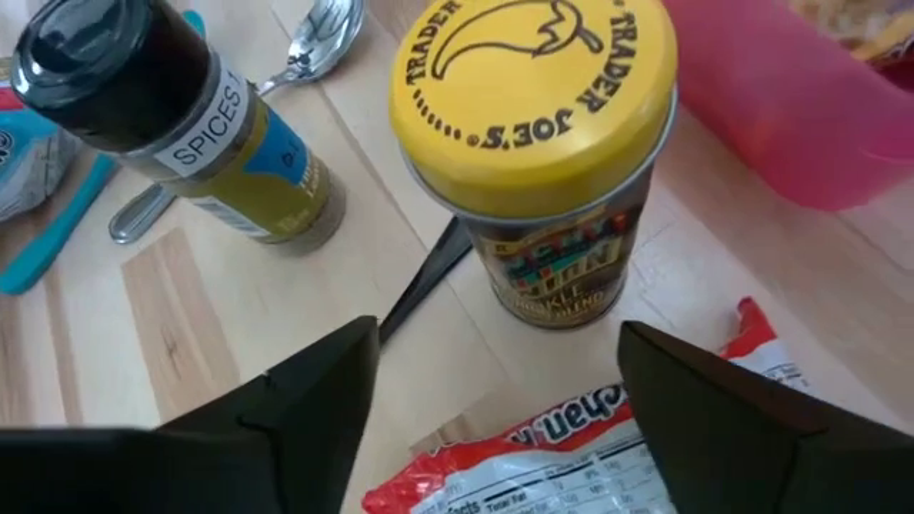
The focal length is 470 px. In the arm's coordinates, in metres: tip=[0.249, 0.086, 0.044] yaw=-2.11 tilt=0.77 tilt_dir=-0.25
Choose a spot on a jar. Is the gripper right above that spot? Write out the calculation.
Jar: at (550, 170)
Going straight down, the gripper lands at: (533, 371)
Gap right in the image ~ 0.016 m
Gap up in the image ~ 0.013 m
Image right, in the arm's axes = (cos(yaw), sin(yaw)) = (cos(-2.11), sin(-2.11)) = (-0.513, -0.858)
Image up, in the arm's axes = (-sin(yaw), cos(yaw)) = (0.858, -0.513)
Move = gap right * image right + gap up * image up = 0.016 * (-0.513, -0.858) + 0.013 * (0.858, -0.513) = (0.003, -0.020) m
New position = tip + move = (0.249, 0.086) + (0.003, -0.020) = (0.252, 0.066) m
Length of the move = sqrt(0.003**2 + (-0.020)**2) = 0.02022 m
Lined up (within 0.02 m)? 0.02022 >= 0.02, so no
